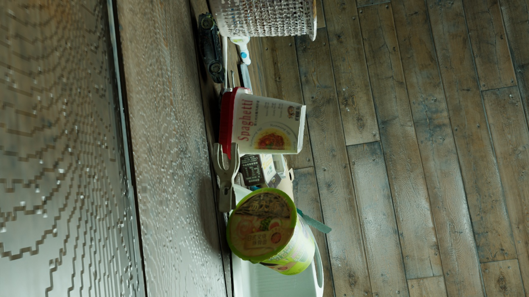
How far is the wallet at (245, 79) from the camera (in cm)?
106.9
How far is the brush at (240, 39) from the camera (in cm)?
99.9
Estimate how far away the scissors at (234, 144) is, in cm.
78.1
